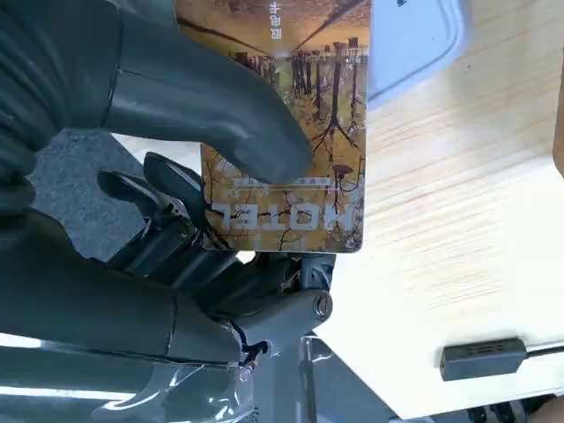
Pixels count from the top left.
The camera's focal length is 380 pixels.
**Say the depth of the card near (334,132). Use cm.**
That's 13.1 centimeters.

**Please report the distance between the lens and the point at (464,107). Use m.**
Its depth is about 0.186 meters.

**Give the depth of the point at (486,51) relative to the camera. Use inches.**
Close to 6.5 inches.

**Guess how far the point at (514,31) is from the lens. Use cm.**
Its depth is about 15.8 centimeters.

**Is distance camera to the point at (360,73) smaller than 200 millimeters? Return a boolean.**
true

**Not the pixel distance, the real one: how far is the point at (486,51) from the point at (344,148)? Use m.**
Around 0.090 meters.

